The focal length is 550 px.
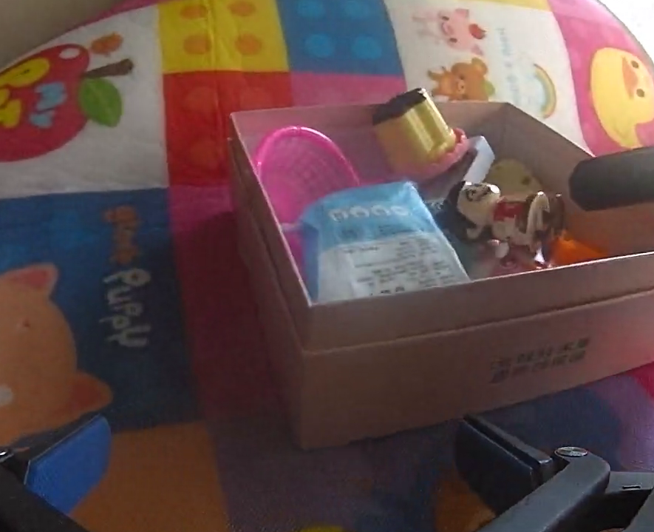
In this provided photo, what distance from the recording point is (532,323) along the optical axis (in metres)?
0.19

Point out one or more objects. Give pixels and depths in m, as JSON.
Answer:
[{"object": "gold-and-pink round toy", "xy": [417, 132], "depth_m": 0.317}, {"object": "brown cardboard box", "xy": [492, 358], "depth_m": 0.198}, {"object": "blue tissue pack", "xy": [373, 239], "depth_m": 0.241}, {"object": "play mat", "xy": [18, 255], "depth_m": 0.294}, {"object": "pink basket", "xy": [304, 166], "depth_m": 0.306}]

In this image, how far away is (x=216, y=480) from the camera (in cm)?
19.1

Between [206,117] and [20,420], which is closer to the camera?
[20,420]

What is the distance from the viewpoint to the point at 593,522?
0.266ft

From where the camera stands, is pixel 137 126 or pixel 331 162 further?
pixel 137 126

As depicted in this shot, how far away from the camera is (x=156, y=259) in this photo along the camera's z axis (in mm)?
308

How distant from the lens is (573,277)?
18.9 centimetres

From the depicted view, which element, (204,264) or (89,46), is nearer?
(204,264)

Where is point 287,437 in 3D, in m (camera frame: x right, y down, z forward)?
(-0.015, 0.068, 0.211)

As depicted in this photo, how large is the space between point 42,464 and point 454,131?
0.999 feet

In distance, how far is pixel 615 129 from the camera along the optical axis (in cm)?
52.9

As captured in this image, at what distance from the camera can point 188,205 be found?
1.158 ft

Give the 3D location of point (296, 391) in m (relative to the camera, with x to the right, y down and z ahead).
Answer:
(-0.010, 0.044, 0.190)

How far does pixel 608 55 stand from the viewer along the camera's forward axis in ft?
1.75

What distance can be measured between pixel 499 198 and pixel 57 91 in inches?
12.26

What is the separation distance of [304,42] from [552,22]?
286 millimetres

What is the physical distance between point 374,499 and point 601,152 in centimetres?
47.0
